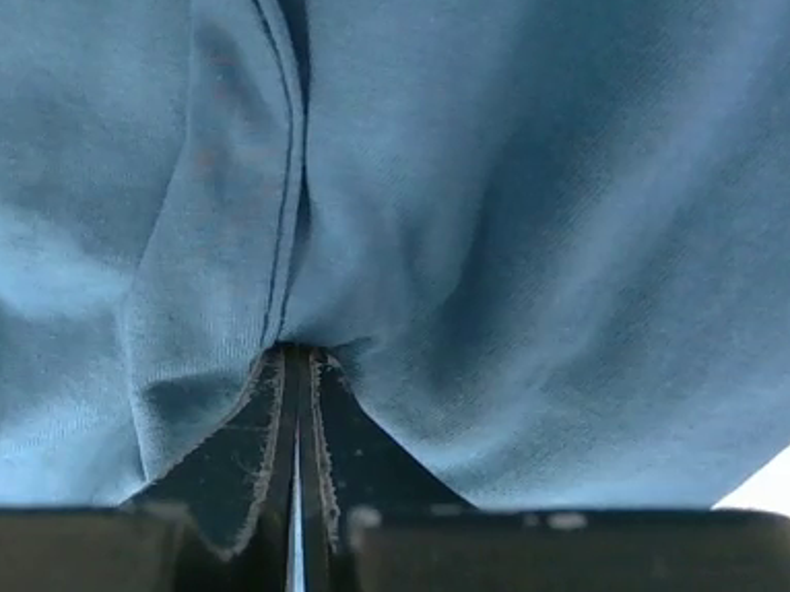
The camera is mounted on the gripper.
The gap between the jaw tips and the blue cloth at pixel [527, 81] is about 6.6 cm.
